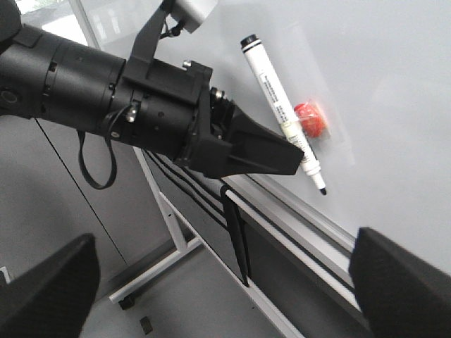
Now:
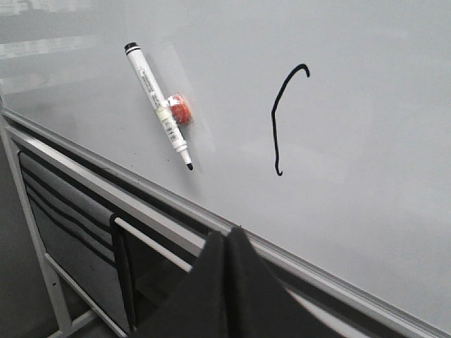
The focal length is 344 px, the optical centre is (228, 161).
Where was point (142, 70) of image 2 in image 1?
[264, 73]
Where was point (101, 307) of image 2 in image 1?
[213, 249]
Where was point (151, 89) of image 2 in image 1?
[276, 99]
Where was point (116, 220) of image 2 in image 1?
[227, 192]
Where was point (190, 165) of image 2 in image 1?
[324, 189]
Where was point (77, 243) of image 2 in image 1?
[189, 198]
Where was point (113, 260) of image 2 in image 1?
[225, 225]
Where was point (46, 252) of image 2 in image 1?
[160, 191]
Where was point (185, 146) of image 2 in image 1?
[318, 168]
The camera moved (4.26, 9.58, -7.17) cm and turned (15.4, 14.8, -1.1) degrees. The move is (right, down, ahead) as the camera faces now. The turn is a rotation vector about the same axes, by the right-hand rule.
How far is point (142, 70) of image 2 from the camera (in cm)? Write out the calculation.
In image 1: (264, 73)
Lens distortion: small
Corrected for the turn = (264, 73) rotated by (-15.4, -14.8, 1.1) degrees = (175, 167)
Parallax in y = 167 - 70 = 97 px
Pixels from centre = 167 - 161 = 6 px
Depth = (focal length * move down - pixels from centre * move ahead) / parallax = (344 * 9.58 - 6 * (-7.17)) / 97 = (3295.52 - (-43.02)) / 97 = 3338.54 / 97 = 34.4 cm
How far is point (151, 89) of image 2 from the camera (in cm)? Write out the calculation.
In image 1: (276, 99)
Lens distortion: small
Corrected for the turn = (276, 99) rotated by (-15.4, -14.8, 1.1) degrees = (186, 193)
Parallax in y = 193 - 89 = 104 px
Pixels from centre = 193 - 161 = 32 px
Depth = (focal length * move down - pixels from centre * move ahead) / parallax = (344 * 9.58 - 32 * (-7.17)) / 104 = (3295.52 - (-229.44)) / 104 = 3524.96 / 104 = 33.9 cm
